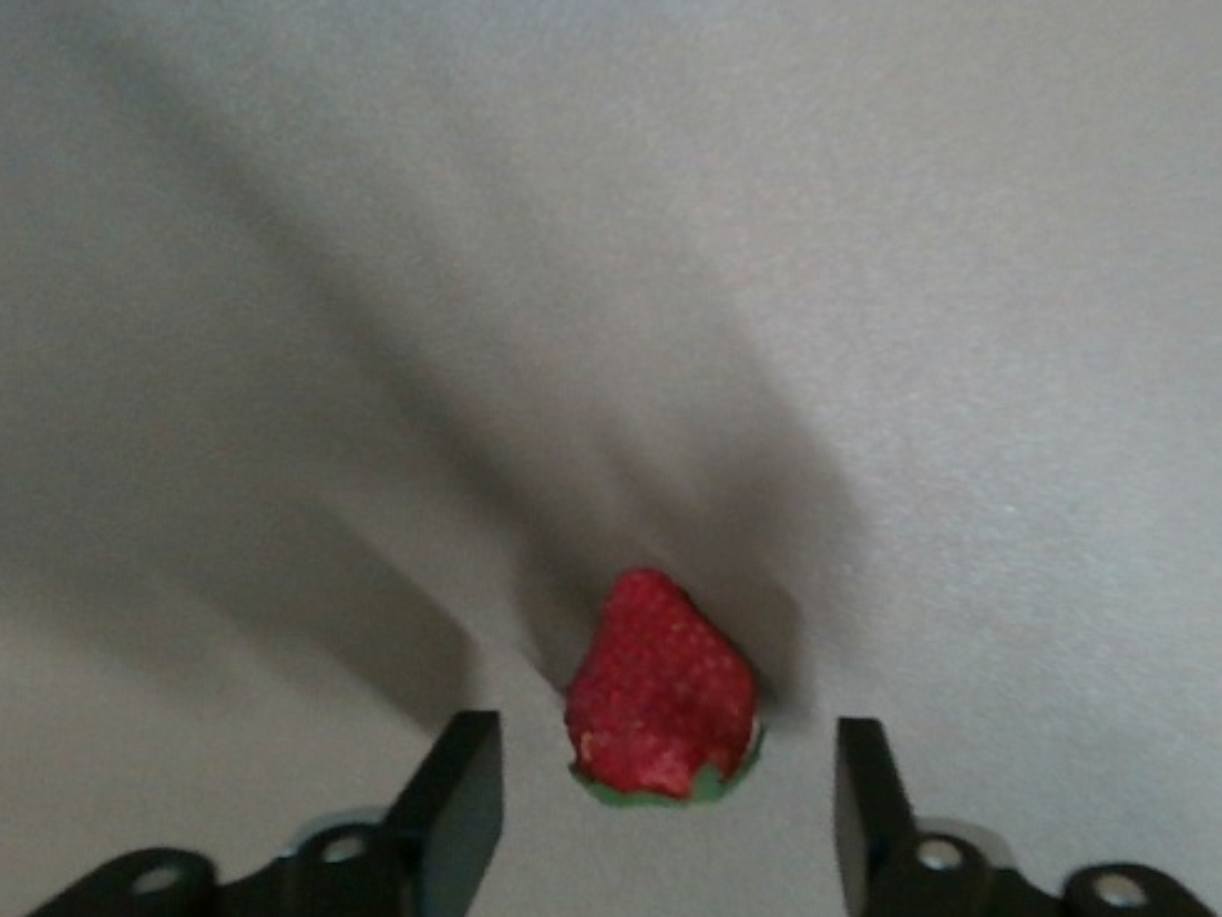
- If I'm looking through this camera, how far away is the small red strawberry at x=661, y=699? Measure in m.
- 0.147m
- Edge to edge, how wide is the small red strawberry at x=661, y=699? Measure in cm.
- 2.9cm
